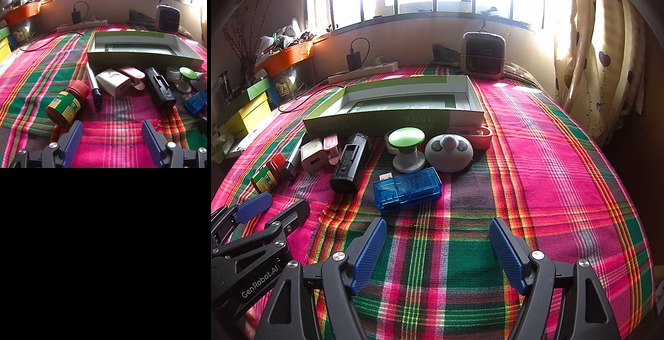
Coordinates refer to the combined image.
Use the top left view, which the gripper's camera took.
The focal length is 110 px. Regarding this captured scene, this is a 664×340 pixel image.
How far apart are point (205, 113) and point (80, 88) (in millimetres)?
184

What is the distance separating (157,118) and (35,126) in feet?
0.517

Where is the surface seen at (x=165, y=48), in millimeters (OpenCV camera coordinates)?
(170, -102, 272)

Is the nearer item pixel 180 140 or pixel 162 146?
pixel 162 146

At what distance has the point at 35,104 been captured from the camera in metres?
0.154

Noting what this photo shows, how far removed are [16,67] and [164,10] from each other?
0.582 m

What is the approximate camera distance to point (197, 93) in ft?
0.421

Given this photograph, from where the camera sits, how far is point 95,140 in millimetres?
109

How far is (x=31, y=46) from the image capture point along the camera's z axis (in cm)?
39.5

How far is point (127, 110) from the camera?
0.443 ft

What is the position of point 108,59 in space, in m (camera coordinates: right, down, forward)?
(0.008, -0.042, 0.187)

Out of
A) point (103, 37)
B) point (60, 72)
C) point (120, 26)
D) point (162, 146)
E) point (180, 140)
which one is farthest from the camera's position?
point (120, 26)

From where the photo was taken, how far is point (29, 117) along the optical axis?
138mm

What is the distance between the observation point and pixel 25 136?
0.112m

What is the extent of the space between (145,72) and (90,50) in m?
0.109

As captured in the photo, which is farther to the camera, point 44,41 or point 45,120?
point 44,41

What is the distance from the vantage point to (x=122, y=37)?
29.7 centimetres
